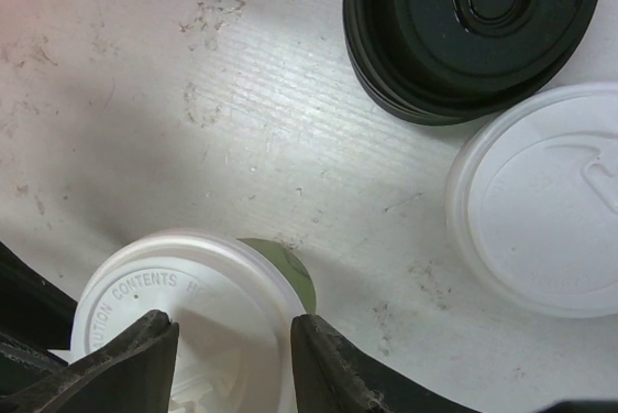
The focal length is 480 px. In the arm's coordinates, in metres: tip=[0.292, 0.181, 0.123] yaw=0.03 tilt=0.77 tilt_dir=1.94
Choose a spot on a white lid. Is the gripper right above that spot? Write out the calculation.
White lid: at (578, 189)
Going straight down, the gripper lands at: (230, 322)
Offset right in the picture ≈ 0.111 m
Offset up in the picture ≈ 0.041 m
Picture right, in the arm's axes = (cos(yaw), sin(yaw)) = (cos(0.03), sin(0.03)) = (1.000, 0.030)
Picture up, in the arm's axes = (-sin(yaw), cos(yaw)) = (-0.030, 1.000)
Move = offset right * picture right + offset up * picture up = 0.111 * (1.000, 0.030) + 0.041 * (-0.030, 1.000) = (0.110, 0.044) m
New position = tip + move = (0.292, 0.181) + (0.110, 0.044) = (0.402, 0.225) m
Length of the move = sqrt(0.110^2 + 0.044^2) = 0.118 m
Lined up (within 0.02 m)? 0.118 >= 0.02, so no
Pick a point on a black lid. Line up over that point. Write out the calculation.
Black lid: at (452, 57)
Going straight down, the gripper lands at: (230, 322)
Offset right in the picture ≈ 0.064 m
Offset up in the picture ≈ 0.086 m
Picture right, in the arm's axes = (cos(yaw), sin(yaw)) = (cos(0.03), sin(0.03)) = (1.000, 0.030)
Picture up, in the arm's axes = (-sin(yaw), cos(yaw)) = (-0.030, 1.000)
Move = offset right * picture right + offset up * picture up = 0.064 * (1.000, 0.030) + 0.086 * (-0.030, 1.000) = (0.061, 0.088) m
New position = tip + move = (0.292, 0.181) + (0.061, 0.088) = (0.353, 0.269) m
Length of the move = sqrt(0.061^2 + 0.088^2) = 0.107 m
Lined up before the move (within 0.02 m)? 0.107 >= 0.02, so no
